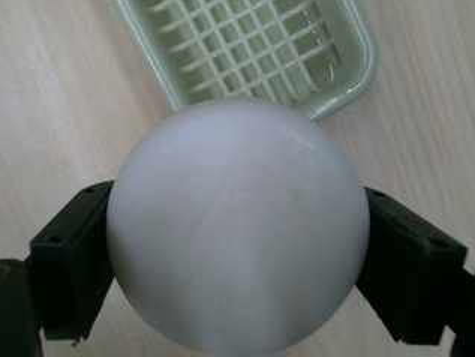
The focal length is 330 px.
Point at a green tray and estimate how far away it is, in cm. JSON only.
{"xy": [283, 50], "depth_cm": 14.7}
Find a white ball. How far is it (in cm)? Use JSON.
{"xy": [238, 207], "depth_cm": 6.8}
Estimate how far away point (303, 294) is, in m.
0.071
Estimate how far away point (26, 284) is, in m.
0.061
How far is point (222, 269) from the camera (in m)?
0.070
